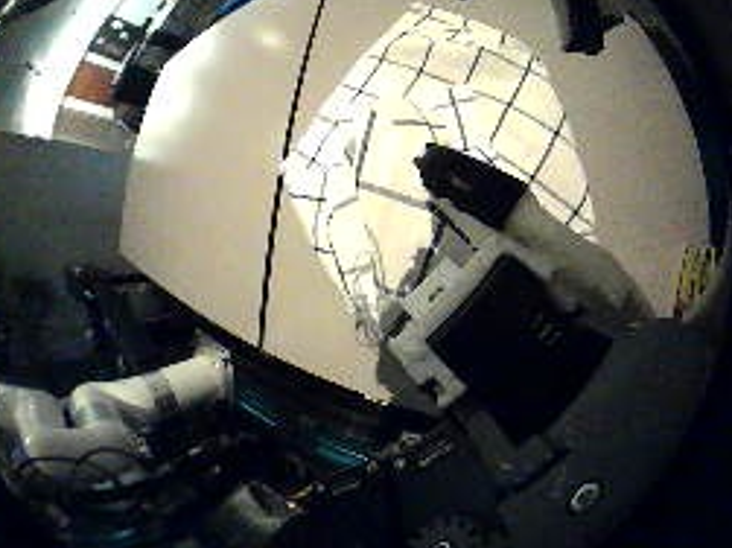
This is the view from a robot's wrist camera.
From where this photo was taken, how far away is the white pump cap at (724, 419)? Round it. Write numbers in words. not in frame
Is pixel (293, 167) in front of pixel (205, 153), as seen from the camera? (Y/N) Y
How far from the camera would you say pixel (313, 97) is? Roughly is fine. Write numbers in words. two hundred forty-three millimetres
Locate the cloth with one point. (465, 88)
